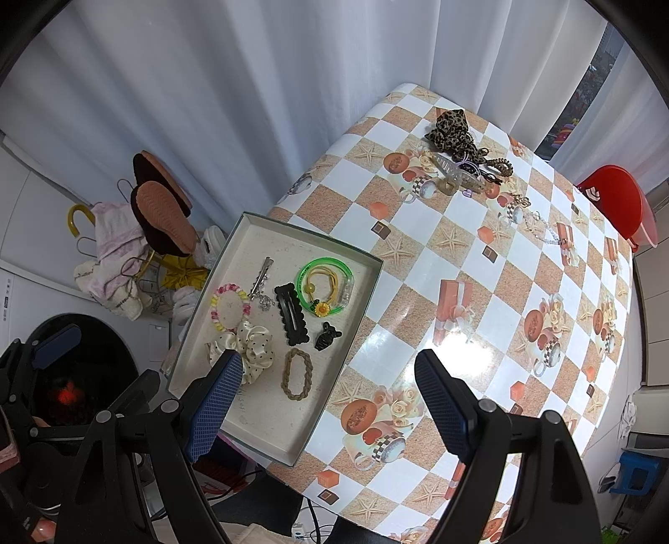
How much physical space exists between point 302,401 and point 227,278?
20.4cm

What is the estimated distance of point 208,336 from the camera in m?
0.341

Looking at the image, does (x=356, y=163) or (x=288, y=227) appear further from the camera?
(x=356, y=163)

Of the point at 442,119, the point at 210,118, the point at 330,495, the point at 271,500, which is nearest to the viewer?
the point at 330,495

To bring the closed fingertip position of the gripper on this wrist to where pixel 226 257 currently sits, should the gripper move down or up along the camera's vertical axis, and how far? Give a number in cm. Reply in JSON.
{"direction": "up", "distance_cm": 7.7}

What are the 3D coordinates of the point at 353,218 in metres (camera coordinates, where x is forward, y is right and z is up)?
(0.371, 0.037, 0.099)

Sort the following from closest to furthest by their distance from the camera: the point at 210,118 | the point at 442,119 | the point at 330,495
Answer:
the point at 330,495, the point at 442,119, the point at 210,118

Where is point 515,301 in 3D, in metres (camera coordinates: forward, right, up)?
(0.319, 0.288, -0.025)

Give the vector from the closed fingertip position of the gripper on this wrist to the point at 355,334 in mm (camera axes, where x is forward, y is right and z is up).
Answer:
(170, 32, -21)

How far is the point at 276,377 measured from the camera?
0.321 meters

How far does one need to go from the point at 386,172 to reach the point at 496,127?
0.338 meters

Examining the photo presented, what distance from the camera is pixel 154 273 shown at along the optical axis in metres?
0.891

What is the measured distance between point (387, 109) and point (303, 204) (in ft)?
0.945

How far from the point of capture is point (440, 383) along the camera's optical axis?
0.085 metres

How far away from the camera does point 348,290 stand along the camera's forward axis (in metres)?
0.332

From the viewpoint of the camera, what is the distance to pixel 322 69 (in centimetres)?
32.5

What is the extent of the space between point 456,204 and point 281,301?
1.023ft

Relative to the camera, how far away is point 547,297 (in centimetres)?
31.3

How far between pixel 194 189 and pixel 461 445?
75.4 centimetres

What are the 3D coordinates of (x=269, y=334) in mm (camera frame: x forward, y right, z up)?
(316, -74, -62)

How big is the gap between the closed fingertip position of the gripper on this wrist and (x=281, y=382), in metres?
0.220

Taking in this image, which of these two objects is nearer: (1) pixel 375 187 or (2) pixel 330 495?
(2) pixel 330 495

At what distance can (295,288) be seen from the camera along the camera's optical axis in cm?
34.3

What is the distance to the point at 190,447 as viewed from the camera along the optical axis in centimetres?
6.2

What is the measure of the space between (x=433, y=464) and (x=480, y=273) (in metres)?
0.286

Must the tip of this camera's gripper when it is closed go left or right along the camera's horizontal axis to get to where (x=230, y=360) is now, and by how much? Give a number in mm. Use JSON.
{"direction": "left", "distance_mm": 44}
